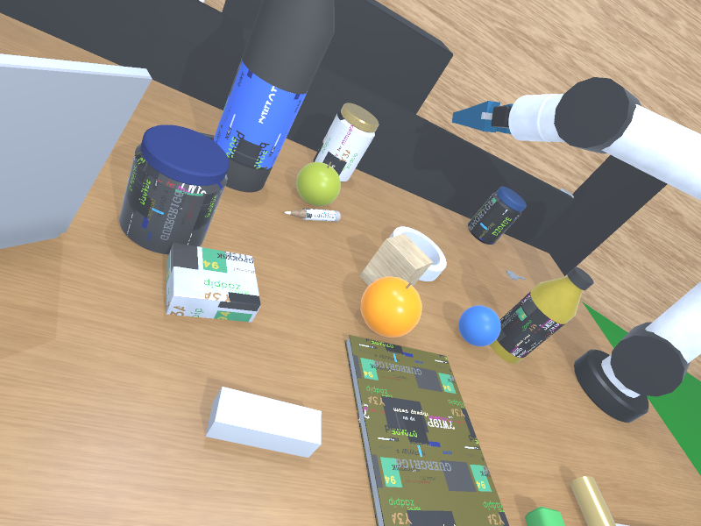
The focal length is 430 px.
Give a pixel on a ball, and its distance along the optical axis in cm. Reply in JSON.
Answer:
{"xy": [479, 325], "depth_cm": 57.6}

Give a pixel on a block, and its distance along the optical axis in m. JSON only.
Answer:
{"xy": [397, 261], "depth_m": 0.555}

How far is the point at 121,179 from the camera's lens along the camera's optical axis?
0.502 metres

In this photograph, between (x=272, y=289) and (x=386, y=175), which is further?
(x=386, y=175)

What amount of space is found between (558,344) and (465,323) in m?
0.261

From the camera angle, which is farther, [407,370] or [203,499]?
[407,370]

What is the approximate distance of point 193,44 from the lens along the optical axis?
74.6cm

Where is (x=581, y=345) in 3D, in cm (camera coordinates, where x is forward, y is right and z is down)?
(78.2, 41.8, 15.0)

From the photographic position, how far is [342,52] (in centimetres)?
152.5

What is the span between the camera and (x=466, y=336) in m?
0.589

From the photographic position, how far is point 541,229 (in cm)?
110.3

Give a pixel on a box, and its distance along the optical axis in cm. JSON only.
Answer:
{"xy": [211, 284], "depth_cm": 41.7}

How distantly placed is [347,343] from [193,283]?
0.181m

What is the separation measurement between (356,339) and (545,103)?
450 millimetres

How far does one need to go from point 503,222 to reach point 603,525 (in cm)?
54.2

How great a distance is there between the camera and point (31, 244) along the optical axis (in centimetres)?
38.6

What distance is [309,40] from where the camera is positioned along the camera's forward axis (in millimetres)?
486

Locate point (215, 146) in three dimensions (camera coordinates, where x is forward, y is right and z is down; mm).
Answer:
(443, -138, -119)

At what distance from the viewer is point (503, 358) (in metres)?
0.624

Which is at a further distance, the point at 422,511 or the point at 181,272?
the point at 181,272

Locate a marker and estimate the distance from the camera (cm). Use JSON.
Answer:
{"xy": [316, 215], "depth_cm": 63.1}
